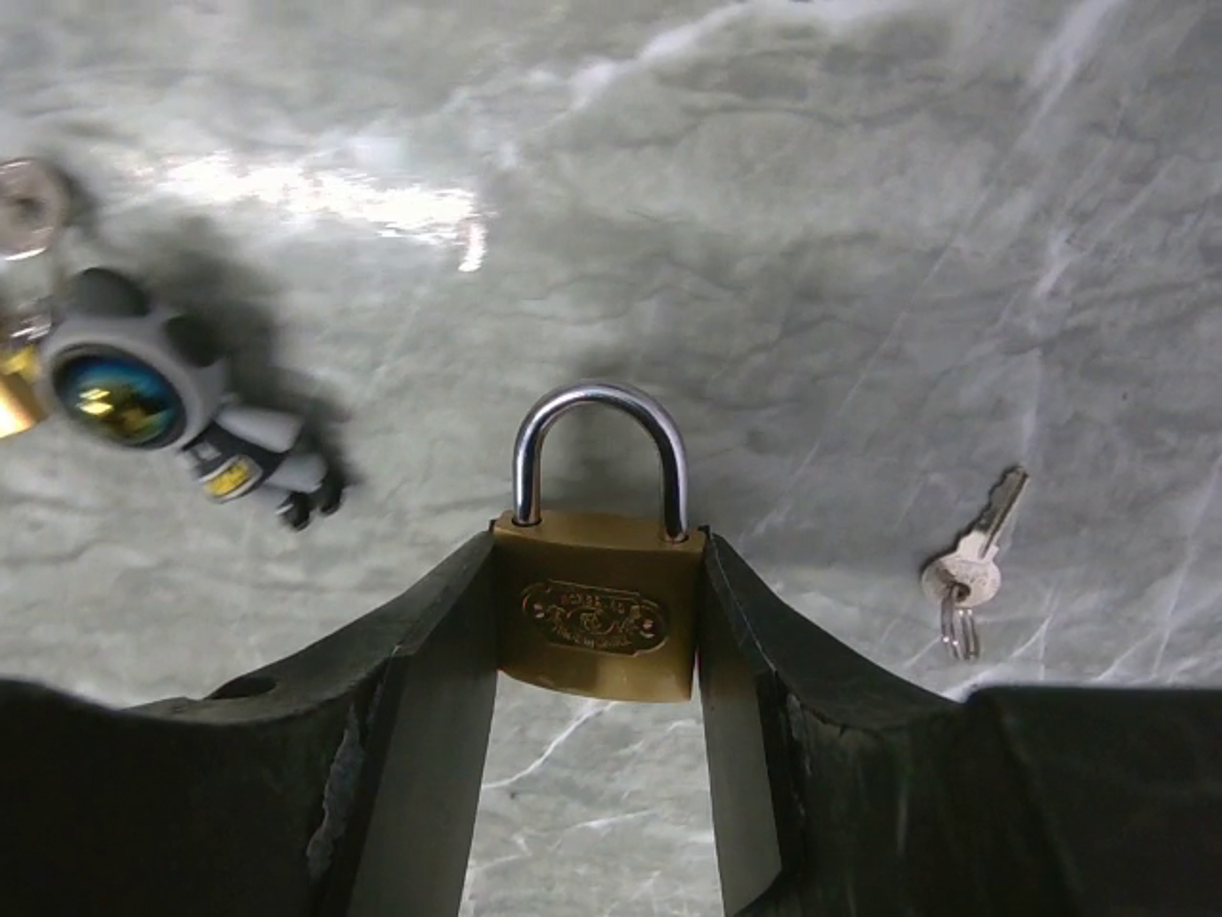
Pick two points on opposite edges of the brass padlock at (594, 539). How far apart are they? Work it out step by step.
Actual span ≈ 3.8 cm
Edge pixels: (493, 530), (704, 550)
Span in pixels = √((704 − 493)² + (550 − 530)²) = 212 px
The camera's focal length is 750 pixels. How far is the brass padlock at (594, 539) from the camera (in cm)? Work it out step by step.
Distance from the camera = focal length × actual span / span in pixels = 750 × 3.8 / 212 = 13.4 cm
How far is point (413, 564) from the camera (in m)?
0.166
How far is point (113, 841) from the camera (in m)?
0.041
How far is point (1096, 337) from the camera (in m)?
0.120
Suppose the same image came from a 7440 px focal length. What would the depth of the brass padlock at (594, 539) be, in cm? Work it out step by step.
Distance from the camera = focal length × actual span / span in pixels = 7440 × 3.8 / 212 = 133.4 cm
